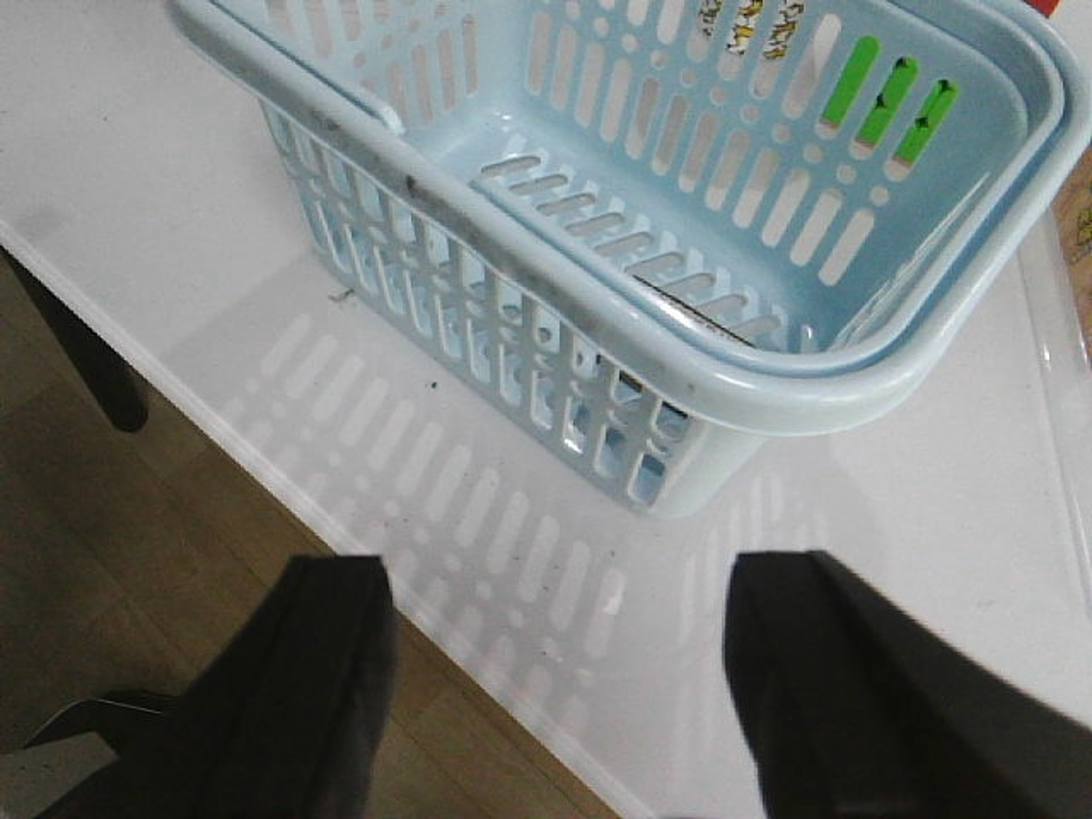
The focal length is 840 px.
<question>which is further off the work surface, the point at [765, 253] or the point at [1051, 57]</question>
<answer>the point at [1051, 57]</answer>
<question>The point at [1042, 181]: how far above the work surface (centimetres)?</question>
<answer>18.5 centimetres</answer>
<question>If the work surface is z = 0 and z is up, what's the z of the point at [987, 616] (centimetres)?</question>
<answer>0.0 centimetres</answer>
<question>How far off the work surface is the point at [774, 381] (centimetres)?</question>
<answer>18.7 centimetres</answer>
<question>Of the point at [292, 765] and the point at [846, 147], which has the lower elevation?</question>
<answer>the point at [846, 147]</answer>
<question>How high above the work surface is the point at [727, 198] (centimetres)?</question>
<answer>4.5 centimetres</answer>
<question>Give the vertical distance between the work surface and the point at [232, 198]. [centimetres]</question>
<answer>0.0 centimetres</answer>
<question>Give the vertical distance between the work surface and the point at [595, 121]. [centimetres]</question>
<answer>3.7 centimetres</answer>
